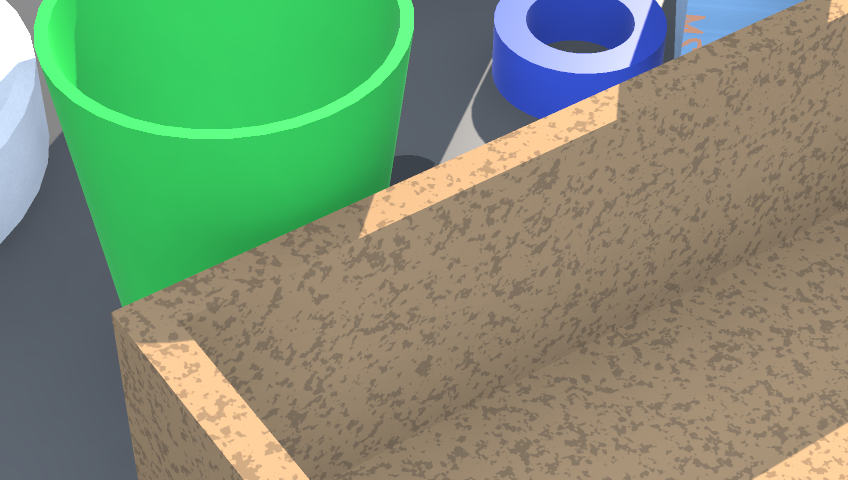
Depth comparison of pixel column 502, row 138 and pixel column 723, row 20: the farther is pixel column 723, row 20.
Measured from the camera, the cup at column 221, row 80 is 43 cm away.
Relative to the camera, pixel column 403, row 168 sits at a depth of 49 cm.
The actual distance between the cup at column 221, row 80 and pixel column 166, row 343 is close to 11 cm.
